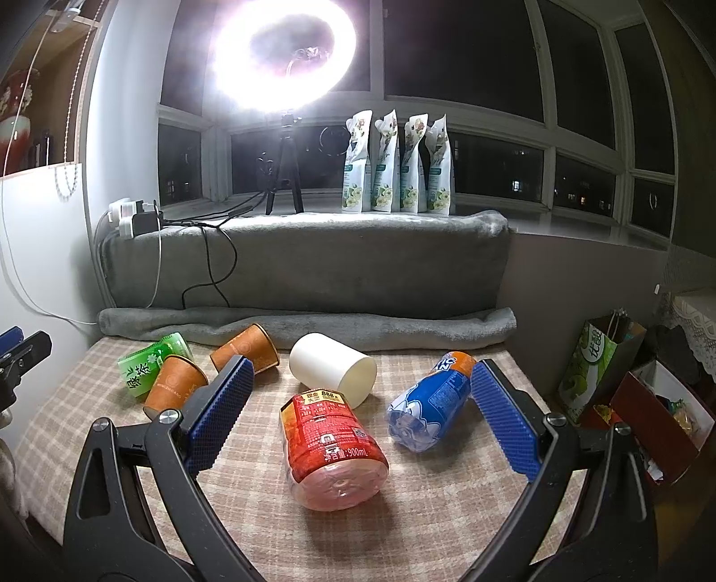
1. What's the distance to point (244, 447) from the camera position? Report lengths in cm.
around 25 cm
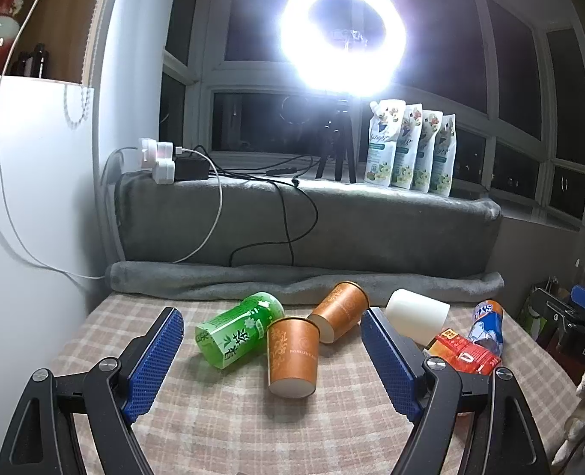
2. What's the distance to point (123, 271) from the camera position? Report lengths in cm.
around 40 cm
